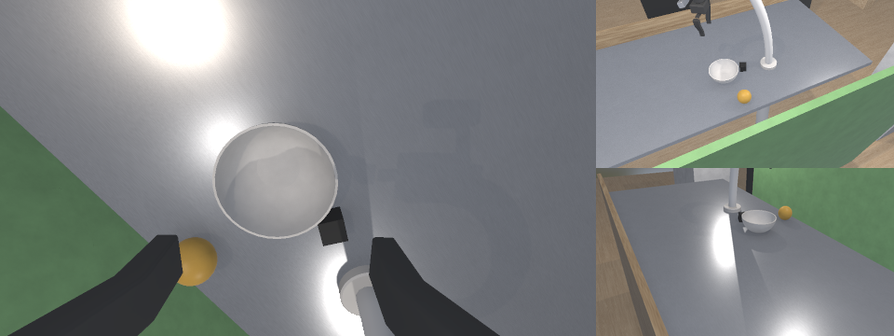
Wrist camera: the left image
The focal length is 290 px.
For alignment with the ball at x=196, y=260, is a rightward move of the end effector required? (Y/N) N.
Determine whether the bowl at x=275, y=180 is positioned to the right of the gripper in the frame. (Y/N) N.
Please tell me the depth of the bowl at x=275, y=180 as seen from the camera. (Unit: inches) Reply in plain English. The depth is 15.8 in.
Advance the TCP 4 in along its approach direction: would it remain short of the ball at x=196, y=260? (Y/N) Y.
